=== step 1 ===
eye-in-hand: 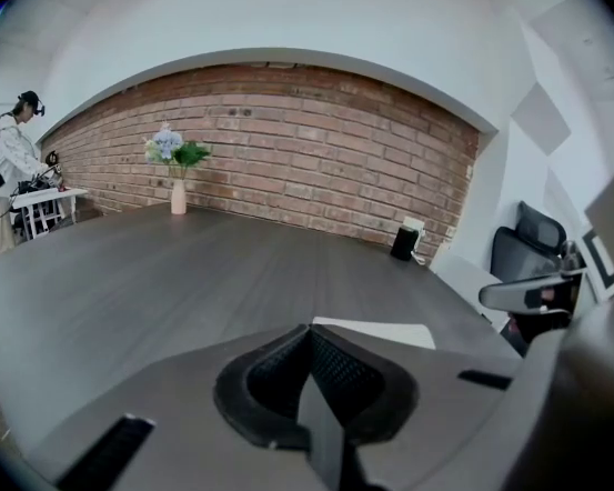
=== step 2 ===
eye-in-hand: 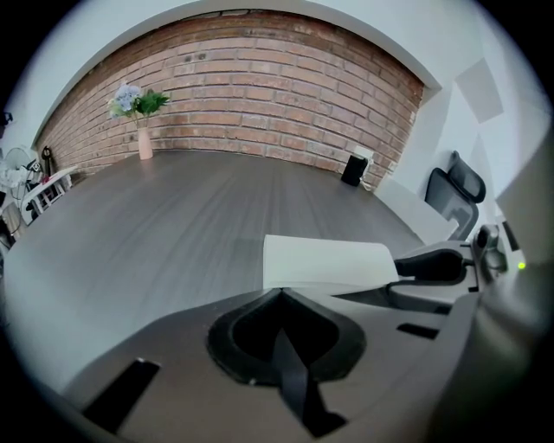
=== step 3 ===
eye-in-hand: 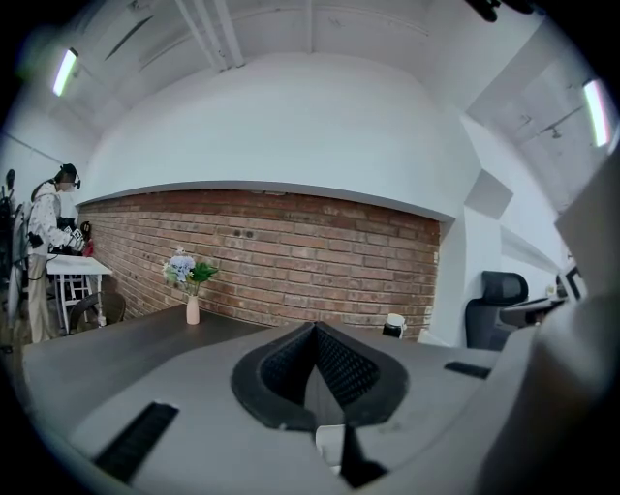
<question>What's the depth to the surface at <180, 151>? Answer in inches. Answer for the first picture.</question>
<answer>I'd say 18 inches.</answer>
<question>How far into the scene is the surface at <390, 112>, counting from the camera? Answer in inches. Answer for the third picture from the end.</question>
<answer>Close to 21 inches.</answer>
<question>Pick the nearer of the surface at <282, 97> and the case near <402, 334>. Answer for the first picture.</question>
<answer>The case near <402, 334>.</answer>
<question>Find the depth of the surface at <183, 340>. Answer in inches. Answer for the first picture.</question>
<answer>That's 6 inches.</answer>
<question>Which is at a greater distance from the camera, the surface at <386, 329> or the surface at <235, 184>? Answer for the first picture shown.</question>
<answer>The surface at <235, 184> is more distant.</answer>
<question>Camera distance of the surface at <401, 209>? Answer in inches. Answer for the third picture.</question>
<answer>That's 25 inches.</answer>
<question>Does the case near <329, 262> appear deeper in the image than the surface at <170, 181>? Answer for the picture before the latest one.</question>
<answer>no</answer>
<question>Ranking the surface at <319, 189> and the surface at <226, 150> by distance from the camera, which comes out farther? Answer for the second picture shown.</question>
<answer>The surface at <226, 150> is farther.</answer>
